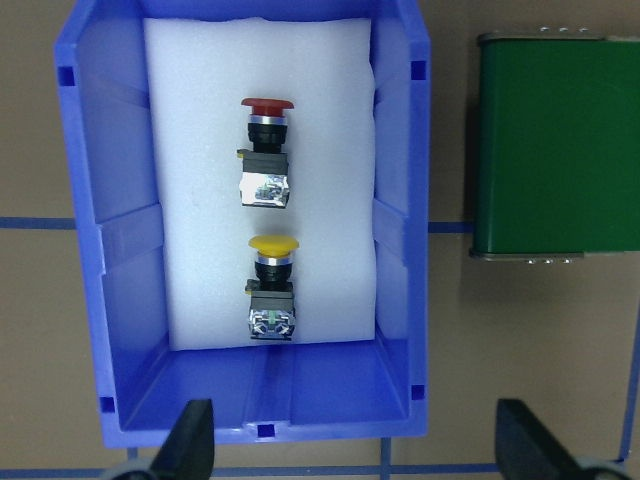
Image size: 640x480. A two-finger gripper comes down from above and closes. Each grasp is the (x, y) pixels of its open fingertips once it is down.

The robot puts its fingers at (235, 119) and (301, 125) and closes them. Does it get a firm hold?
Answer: Yes

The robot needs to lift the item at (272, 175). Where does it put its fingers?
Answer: [[226, 151], [303, 157]]

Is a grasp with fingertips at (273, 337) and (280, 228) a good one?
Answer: No

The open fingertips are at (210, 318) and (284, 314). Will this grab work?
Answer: No

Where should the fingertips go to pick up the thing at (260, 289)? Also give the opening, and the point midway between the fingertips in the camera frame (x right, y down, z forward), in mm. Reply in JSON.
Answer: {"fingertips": [[233, 281], [308, 286]], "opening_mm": 60, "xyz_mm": [-41, 34, 373]}

